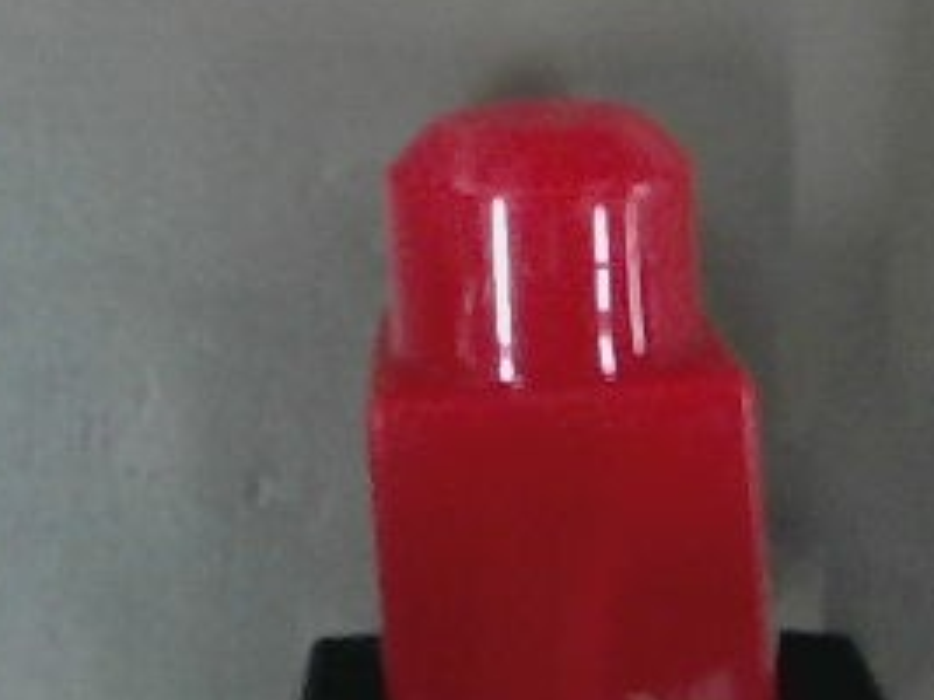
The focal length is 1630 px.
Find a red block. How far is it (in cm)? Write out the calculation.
Position in the image: (561, 407)
Edges: (376, 479), (756, 453)
Apparent span = √((756 - 376)² + (479 - 453)²) = 381 px
True span ≈ 3.0 cm
Depth = focal length × true span / apparent span = 1630 × 3.0 / 381 = 12.8 cm
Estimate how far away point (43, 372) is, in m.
0.16
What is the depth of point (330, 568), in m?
0.16
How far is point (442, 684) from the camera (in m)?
0.13
